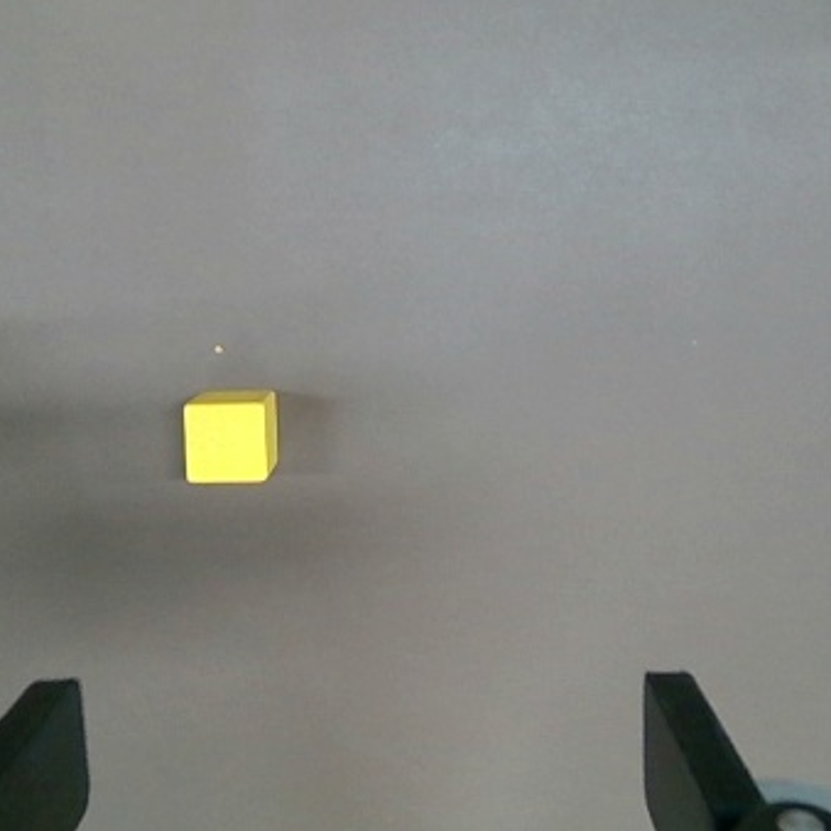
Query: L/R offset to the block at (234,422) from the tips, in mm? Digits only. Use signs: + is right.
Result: -101
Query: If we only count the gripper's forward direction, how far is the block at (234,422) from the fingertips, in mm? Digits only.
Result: 401
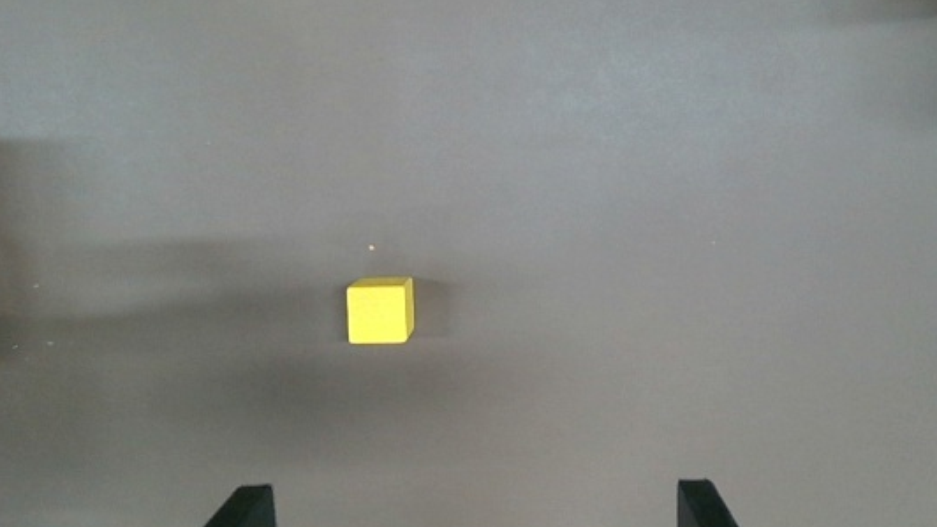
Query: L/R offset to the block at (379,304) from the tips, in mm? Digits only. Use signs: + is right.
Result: -104
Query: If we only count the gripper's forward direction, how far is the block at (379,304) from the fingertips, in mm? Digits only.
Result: 401
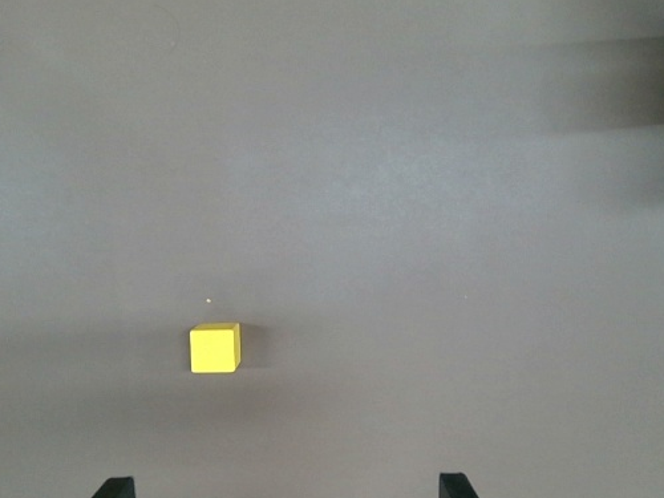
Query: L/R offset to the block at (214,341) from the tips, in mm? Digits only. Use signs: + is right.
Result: -104
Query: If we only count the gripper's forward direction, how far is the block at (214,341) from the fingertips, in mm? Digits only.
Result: 402
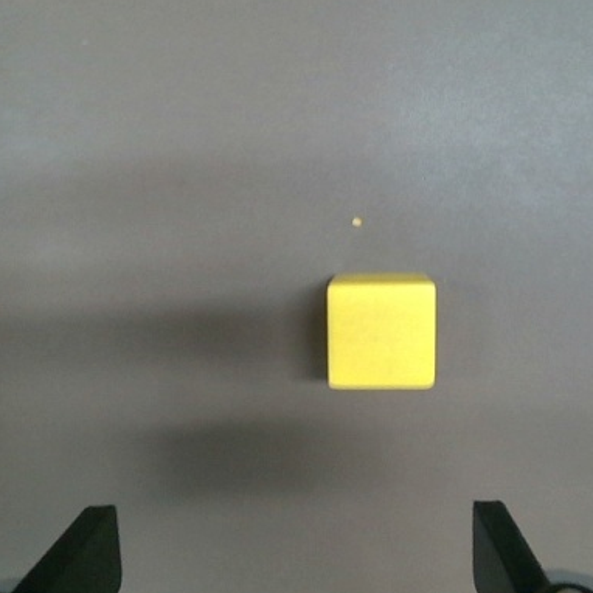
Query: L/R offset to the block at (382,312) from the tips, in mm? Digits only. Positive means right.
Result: 31
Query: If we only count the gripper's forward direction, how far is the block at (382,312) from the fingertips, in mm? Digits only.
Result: 90
